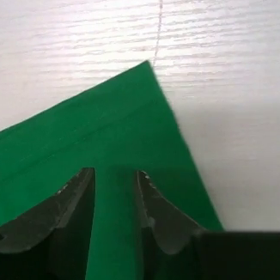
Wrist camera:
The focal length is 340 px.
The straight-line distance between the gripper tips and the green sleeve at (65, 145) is five centimetres.
